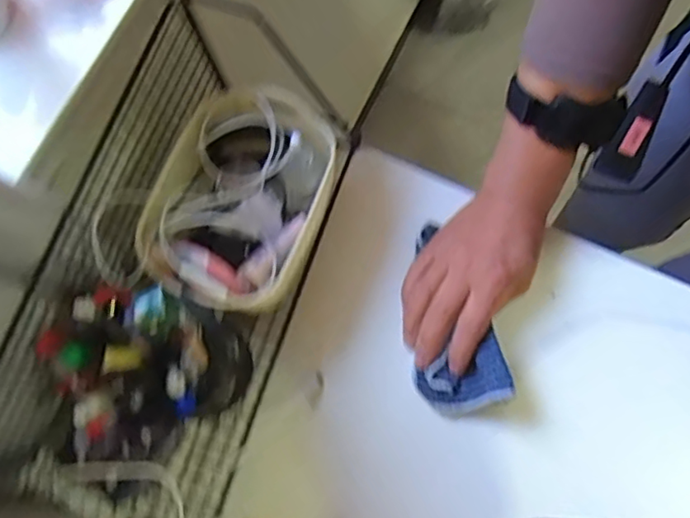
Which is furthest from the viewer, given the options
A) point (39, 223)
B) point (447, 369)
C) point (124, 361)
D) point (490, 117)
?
point (490, 117)

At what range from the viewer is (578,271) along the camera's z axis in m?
0.483

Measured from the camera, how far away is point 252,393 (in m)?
0.460

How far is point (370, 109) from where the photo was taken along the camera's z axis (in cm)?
135.2

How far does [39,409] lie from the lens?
432 mm

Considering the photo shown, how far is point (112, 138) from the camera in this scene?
0.356 meters

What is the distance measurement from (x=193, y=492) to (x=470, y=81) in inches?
46.21

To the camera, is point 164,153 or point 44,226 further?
point 164,153

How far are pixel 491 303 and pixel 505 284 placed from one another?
17mm

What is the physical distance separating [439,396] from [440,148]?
975mm

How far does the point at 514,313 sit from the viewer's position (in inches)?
18.93

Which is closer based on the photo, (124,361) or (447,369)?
(124,361)

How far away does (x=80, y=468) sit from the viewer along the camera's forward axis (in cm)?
38.0

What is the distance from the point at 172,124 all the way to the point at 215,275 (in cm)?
11.0

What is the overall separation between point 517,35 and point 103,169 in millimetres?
1257

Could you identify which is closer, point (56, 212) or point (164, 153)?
point (56, 212)

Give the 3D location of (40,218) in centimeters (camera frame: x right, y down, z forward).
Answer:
(-16.2, -2.2, 31.4)

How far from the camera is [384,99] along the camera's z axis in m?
1.389

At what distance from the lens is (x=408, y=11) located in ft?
4.339

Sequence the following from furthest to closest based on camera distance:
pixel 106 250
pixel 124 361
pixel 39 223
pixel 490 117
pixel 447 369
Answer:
pixel 490 117
pixel 447 369
pixel 106 250
pixel 124 361
pixel 39 223

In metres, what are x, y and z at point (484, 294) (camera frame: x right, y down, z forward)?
(0.101, 0.026, 0.431)

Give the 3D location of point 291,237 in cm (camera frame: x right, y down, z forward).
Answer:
(-3.9, -1.6, 43.1)

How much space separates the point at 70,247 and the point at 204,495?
0.706 feet
